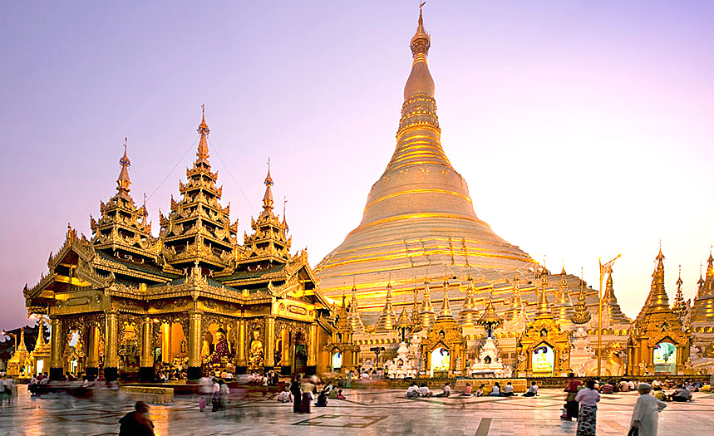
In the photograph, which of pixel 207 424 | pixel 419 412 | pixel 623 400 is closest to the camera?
pixel 207 424

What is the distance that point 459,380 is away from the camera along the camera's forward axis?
23.1 metres

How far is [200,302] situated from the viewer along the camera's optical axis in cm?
2595

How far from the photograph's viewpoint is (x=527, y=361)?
28453mm

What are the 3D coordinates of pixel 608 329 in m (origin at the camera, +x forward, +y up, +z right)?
(32.88, -6.59, 14.91)

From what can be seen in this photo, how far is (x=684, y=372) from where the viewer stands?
89.0ft

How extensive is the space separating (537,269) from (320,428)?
40.9 m

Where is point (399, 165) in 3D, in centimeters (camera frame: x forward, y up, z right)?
(6366, 600, 486)

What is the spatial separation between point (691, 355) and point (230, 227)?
95.5 ft

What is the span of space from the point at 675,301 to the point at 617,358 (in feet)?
61.8

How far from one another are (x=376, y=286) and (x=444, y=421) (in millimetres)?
35753

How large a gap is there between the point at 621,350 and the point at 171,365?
2495 cm

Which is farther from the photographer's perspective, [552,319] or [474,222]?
[474,222]

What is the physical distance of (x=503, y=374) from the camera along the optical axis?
93.1ft

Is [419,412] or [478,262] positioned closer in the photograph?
[419,412]

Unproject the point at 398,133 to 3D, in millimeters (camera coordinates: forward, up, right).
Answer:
(67500, 10307, 5052)

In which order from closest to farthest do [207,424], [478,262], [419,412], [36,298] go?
[207,424]
[419,412]
[36,298]
[478,262]

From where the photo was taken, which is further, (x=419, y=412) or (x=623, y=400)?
(x=623, y=400)

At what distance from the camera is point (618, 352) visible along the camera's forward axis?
106 feet

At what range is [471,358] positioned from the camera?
3400 cm

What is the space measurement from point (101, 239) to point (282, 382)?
12.3 metres

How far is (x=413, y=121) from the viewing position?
65.6 meters

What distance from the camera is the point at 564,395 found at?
2078 centimetres
